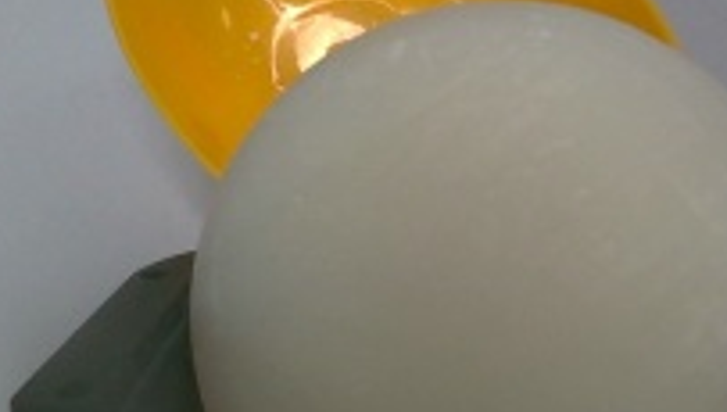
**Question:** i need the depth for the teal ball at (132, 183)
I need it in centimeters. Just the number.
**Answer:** Can't see any teal ball.

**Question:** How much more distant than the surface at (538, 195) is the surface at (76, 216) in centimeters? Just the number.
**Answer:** 13.8

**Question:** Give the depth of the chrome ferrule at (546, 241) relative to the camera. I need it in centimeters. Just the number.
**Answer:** No chrome ferrule in this image.

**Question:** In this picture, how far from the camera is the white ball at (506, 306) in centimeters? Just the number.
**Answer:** 6.7

